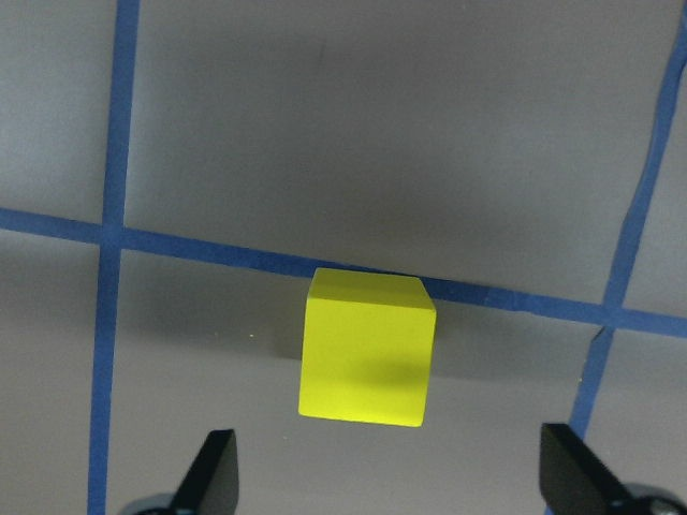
Q1. What distance is the block from the robot's fingertips in meters?
A1. 0.034m

